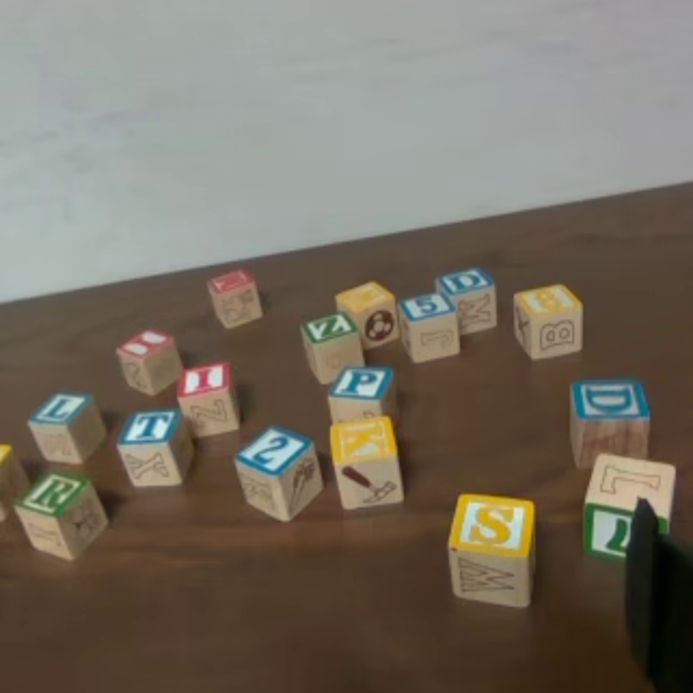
Q: How far do the arm's fingertips sit from the block @ x=495, y=521?
A: Approx. 20.6 cm
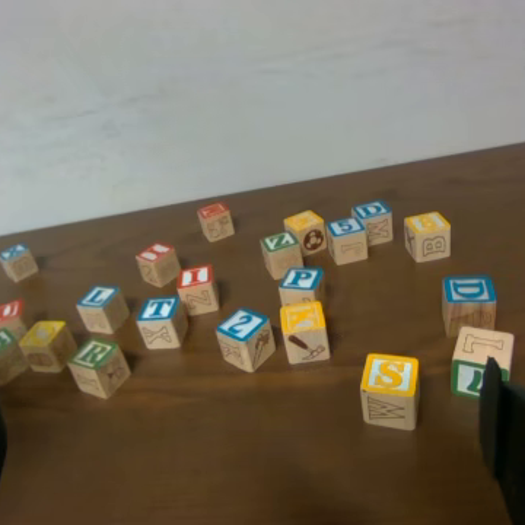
Q: How far do the arm's fingertips sit from the red-faced cube @ x=197, y=289?
A: Approx. 30.9 cm
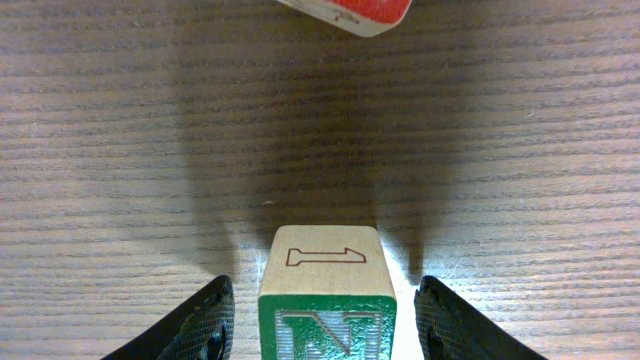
Q: How far do the arm's fingertips sit from the block @ x=327, y=305?
A: Approx. 2.9 cm
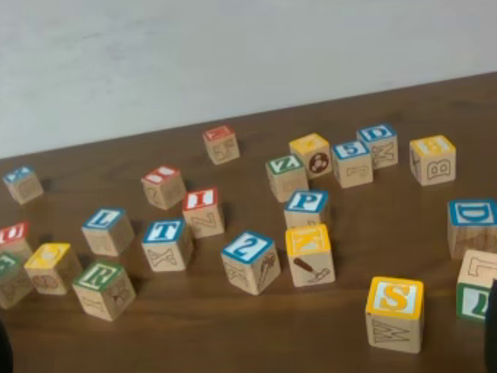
Q: How far do the arm's fingertips sit from the red-faced cube @ x=203, y=213?
A: Approx. 31.0 cm
